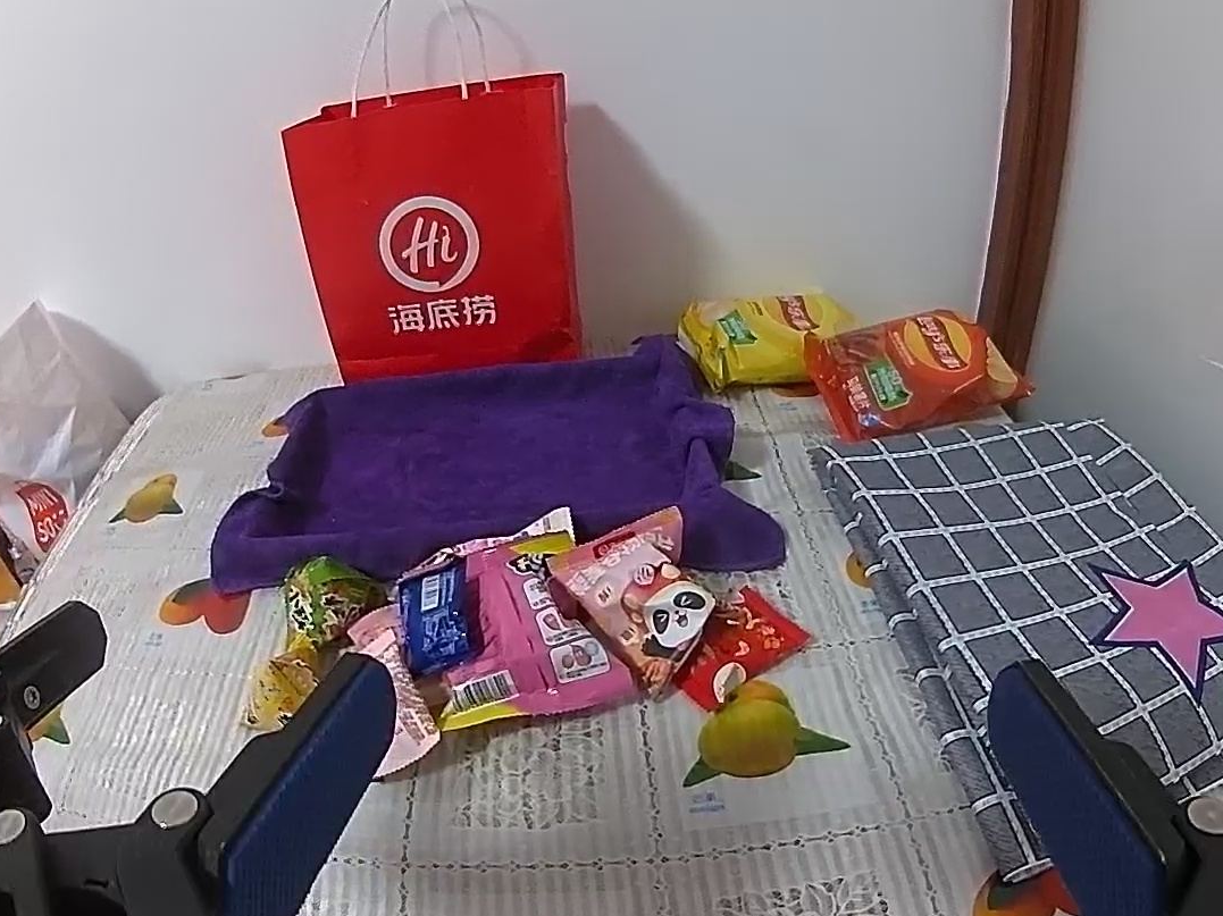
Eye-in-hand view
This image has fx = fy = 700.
Which side of the pink star would I tap, right or left as seen in the image, to move it closer to the panda-print packet near x=623, y=582? -> Right
In the camera's view, which way would the pink star need to slide to line up with the small red packet near x=750, y=633: left or right? -> Left
